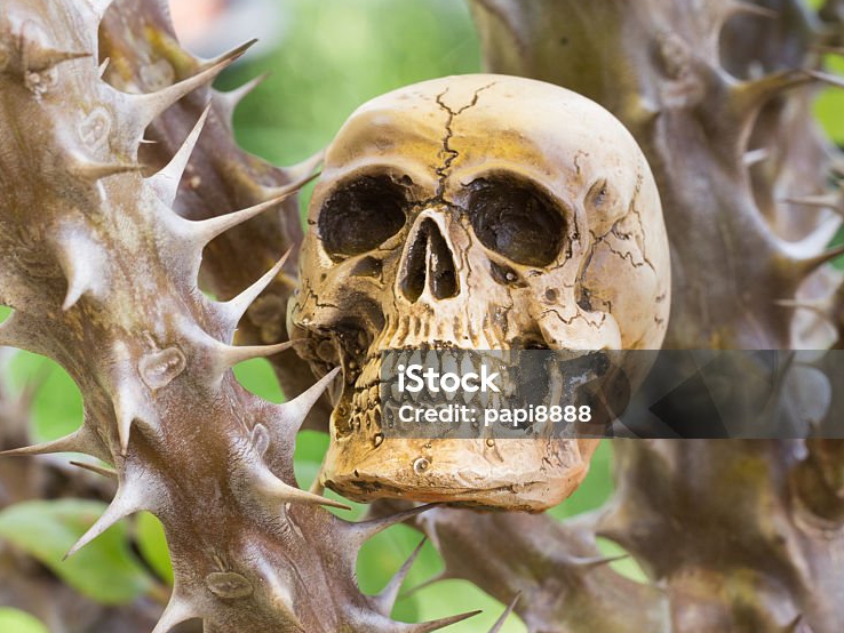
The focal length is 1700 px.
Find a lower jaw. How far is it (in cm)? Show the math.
Pixel: (460, 471)
Edge pixels: (324, 469), (587, 471)
Span in the image = √((587 - 324)² + (471 - 469)²) = 263 px
Real span ≈ 5.0 cm
Depth = focal length × real span / span in the image = 1700 × 5.0 / 263 = 32.3 cm
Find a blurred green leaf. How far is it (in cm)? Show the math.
Pixel: (87, 565)
Edge pixels: (8, 507), (149, 590)
Span in the image = √((149 - 8)² + (590 - 507)²) = 164 px
Real span ≈ 4.3 cm
Depth = focal length × real span / span in the image = 1700 × 4.3 / 164 = 44.6 cm
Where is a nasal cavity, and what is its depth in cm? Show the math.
Pixel: (428, 264)
Edge pixels: (424, 218), (434, 298)
Span in the image = √((434 - 424)² + (298 - 218)²) = 81 px
Real span ≈ 1.7 cm
Depth = focal length × real span / span in the image = 1700 × 1.7 / 81 = 35.7 cm
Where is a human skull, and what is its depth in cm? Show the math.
Pixel: (472, 267)
Edge pixels: (389, 496), (543, 85)
Span in the image = √((543 - 389)² + (496 - 85)²) = 439 px
Real span ≈ 9.2 cm
Depth = focal length × real span / span in the image = 1700 × 9.2 / 439 = 35.6 cm
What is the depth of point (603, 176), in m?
0.35
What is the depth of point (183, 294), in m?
0.32
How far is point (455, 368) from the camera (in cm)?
34.1
